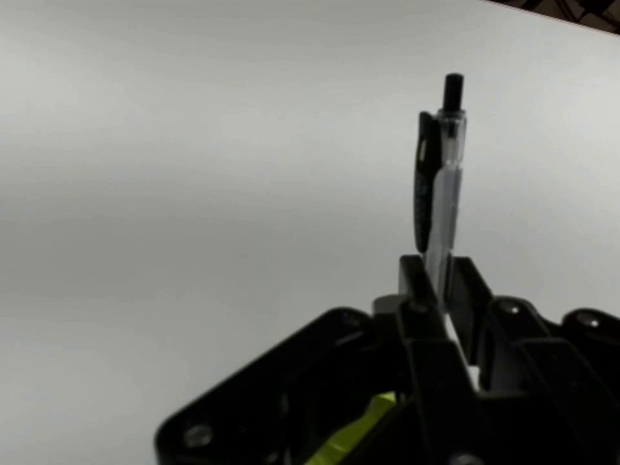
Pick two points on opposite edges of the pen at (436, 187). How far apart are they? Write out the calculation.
Real size ≈ 1.5 cm
Edge pixels: (414, 185), (459, 189)
Size in pixels = √((459 - 414)² + (189 - 185)²) = 45 px
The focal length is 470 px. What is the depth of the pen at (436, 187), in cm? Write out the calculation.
Distance from the camera = focal length · real size / size in pixels = 470 · 1.5 / 45 = 15.7 cm
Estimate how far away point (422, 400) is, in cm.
8.6
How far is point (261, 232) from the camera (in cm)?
40.2
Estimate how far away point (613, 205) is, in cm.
43.2
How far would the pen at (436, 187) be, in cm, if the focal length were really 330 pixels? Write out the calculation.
Distance from the camera = focal length · real size / size in pixels = 330 · 1.5 / 45 = 11.0 cm
